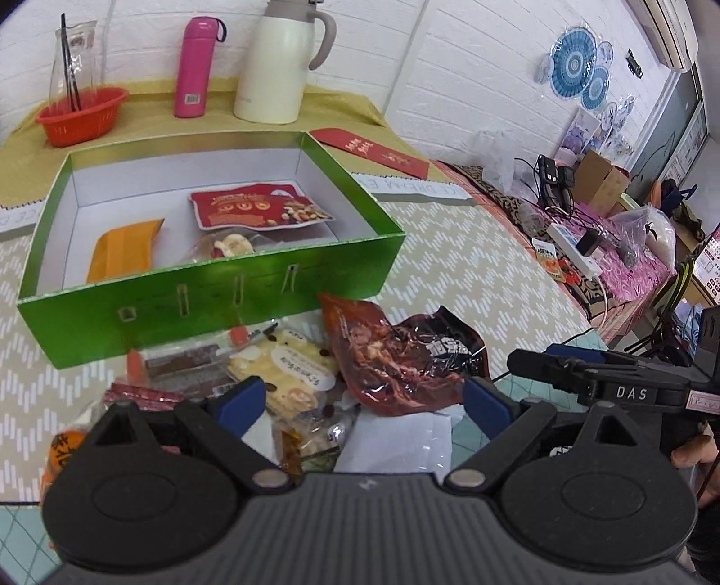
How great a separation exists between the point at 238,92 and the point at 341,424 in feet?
1.979

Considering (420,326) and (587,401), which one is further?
(420,326)

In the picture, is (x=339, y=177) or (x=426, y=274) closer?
(x=339, y=177)

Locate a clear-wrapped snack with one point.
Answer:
(230, 245)

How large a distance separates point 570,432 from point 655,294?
178.7cm

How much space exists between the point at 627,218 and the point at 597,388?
1.213m

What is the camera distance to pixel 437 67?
0.698 metres

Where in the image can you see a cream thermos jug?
(275, 63)

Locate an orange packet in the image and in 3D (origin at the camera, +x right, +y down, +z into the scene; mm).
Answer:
(122,250), at (-190, -38, 203)

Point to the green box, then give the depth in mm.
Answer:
(216, 279), 184 mm

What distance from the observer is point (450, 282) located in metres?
0.350

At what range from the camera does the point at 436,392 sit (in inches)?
8.63

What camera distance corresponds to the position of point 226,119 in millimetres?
514

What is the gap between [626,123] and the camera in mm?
1207

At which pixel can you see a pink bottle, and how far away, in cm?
(196, 68), 42.4 cm

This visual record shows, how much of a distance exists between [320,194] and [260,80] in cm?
33.4

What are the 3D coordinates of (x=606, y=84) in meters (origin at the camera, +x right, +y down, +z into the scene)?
(1.017, -0.926, 0.947)

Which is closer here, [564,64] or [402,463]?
[402,463]

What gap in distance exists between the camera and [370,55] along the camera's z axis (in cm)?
61.8

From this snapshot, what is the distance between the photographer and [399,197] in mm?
453

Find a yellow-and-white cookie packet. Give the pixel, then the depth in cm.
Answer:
(288,369), 20.1 cm

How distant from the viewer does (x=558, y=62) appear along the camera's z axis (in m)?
0.797

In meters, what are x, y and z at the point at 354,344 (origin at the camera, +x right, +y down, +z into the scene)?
(-0.011, 0.029, 0.216)
